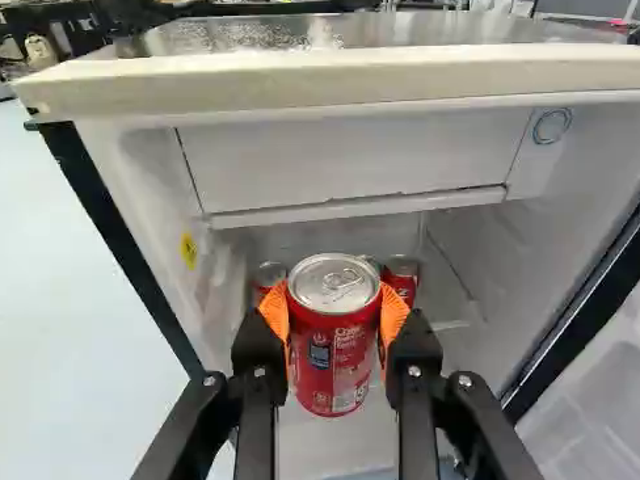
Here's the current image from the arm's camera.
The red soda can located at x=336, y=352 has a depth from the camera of 17.6cm.
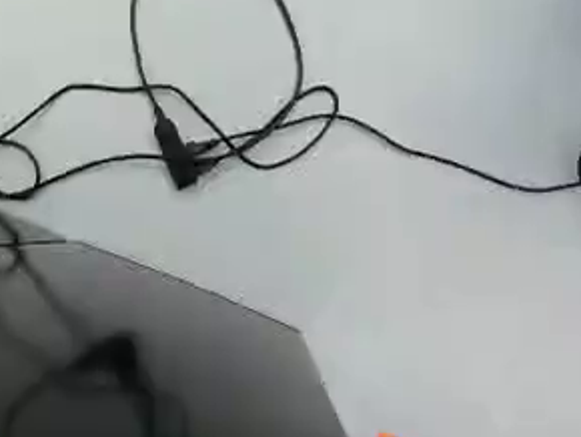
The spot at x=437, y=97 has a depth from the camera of 95.5cm.
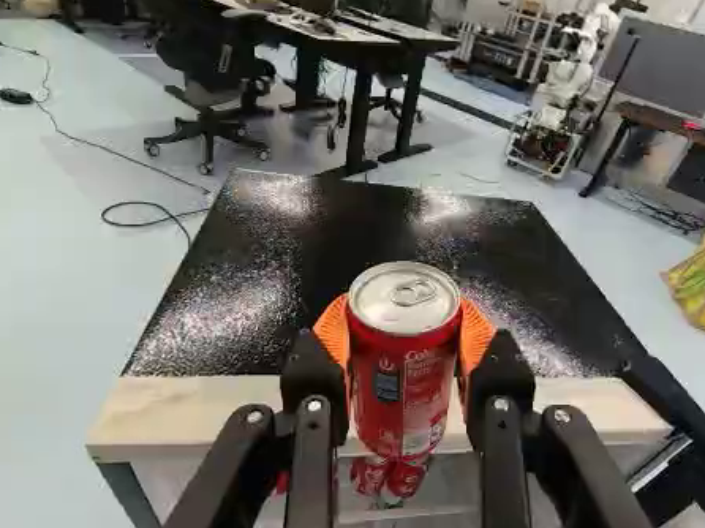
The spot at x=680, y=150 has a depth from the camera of 246.9cm.
